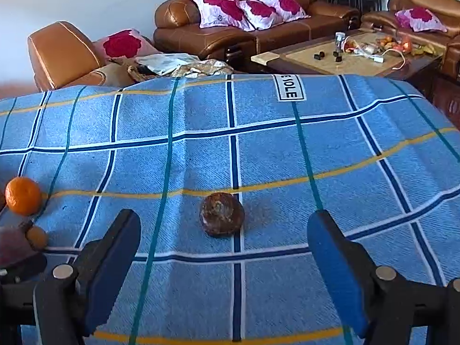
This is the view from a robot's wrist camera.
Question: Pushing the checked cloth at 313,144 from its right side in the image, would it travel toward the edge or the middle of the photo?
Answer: the middle

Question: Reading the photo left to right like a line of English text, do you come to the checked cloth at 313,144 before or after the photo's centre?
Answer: after

